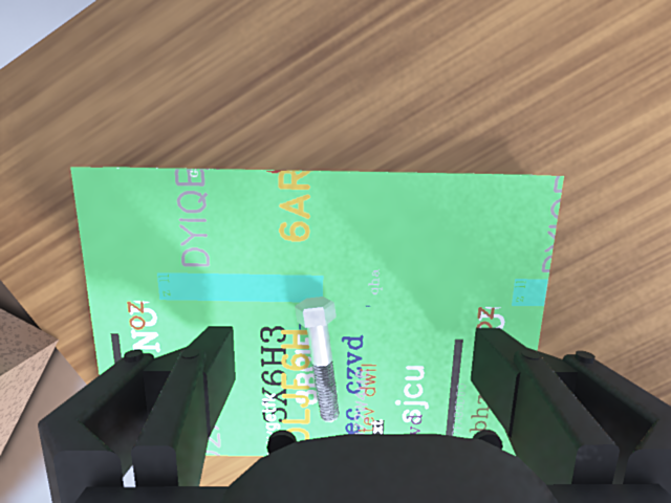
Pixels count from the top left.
Determine whether the book at x=334, y=246 is located at a distance greater than 30 centimetres from the camera. Answer: No
What depth does the camera see the bolt at x=317, y=325 at? Answer in a sentence. Answer: Seen from the camera, the bolt at x=317, y=325 lies at a depth of 12.8 centimetres.
Is the spot at pixel x=472, y=343 more distant from the camera than 11 centimetres? Answer: Yes
Estimate the distance that separates the bolt at x=317, y=325 and the book at x=334, y=246. Answer in a sentence. Answer: The distance separating the bolt at x=317, y=325 and the book at x=334, y=246 is roughly 2.9 centimetres.
How far away does the spot at pixel x=63, y=87 sit from the point where this was shot? Answer in a sentence. Answer: The z-distance from the camera to the spot at pixel x=63, y=87 is 14.1 centimetres.
